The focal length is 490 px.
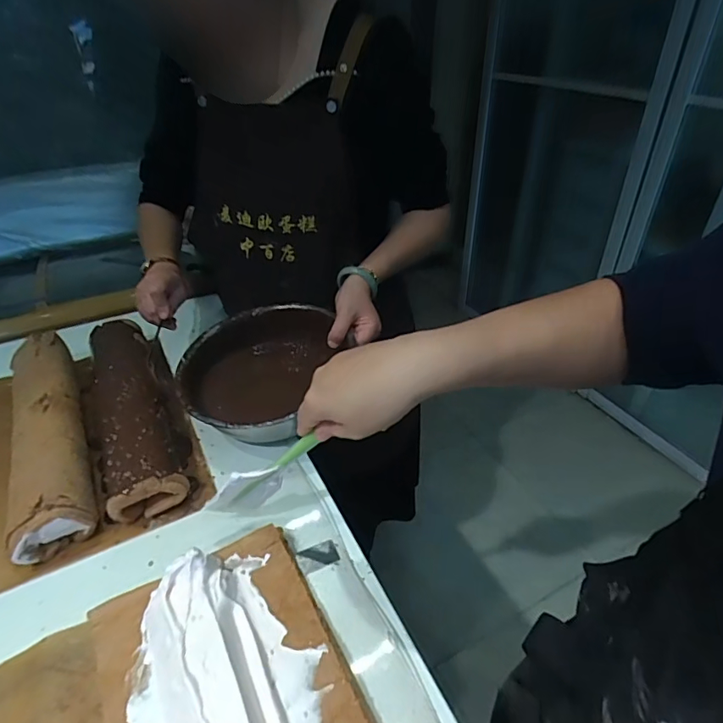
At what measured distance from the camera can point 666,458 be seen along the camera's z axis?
1.845 metres

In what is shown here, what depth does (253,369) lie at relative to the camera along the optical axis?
0.787 metres

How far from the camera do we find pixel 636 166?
1.739 metres

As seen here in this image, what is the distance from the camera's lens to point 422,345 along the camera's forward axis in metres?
0.371

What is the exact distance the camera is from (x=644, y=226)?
1.802 metres

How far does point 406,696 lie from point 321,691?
0.075 metres

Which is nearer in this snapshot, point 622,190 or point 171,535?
point 171,535

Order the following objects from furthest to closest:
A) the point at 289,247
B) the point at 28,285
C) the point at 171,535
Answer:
the point at 28,285 → the point at 289,247 → the point at 171,535

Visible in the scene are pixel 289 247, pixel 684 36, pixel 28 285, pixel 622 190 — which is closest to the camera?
pixel 289 247

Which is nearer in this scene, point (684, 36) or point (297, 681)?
point (297, 681)

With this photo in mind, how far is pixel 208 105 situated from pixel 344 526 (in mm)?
610

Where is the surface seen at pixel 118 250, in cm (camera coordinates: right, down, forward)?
(-57.5, -26.2, 114.6)

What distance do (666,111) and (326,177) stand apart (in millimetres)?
1354

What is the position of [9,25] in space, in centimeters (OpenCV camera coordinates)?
(-87.3, -83.5, 119.4)

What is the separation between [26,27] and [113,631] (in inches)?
57.27

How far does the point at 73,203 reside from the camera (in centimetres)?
115.5

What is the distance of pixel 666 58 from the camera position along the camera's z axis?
1.423 meters

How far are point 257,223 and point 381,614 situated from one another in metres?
0.546

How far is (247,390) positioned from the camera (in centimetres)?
80.1

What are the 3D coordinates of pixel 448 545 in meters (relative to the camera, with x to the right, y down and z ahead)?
(0.274, 0.577, 1.545)

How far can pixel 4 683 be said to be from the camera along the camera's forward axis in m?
0.435

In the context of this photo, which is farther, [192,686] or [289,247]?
[289,247]

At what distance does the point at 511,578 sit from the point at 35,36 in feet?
6.465
